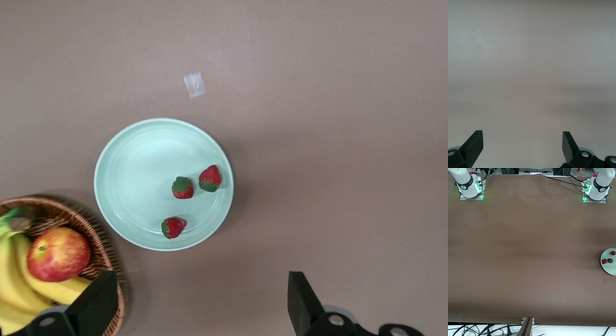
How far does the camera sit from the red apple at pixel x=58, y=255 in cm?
~37.7 centimetres

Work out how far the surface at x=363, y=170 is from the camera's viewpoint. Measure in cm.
~44.7 centimetres

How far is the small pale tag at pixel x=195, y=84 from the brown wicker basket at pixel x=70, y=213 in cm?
~25.3 centimetres

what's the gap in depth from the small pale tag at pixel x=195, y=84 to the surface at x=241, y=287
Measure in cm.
~7.5 centimetres

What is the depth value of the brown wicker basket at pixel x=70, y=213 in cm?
~40.4 centimetres

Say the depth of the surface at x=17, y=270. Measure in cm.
~39.7 centimetres

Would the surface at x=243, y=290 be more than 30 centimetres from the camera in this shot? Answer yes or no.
yes

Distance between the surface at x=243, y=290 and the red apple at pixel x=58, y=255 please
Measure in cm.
~28.9 centimetres

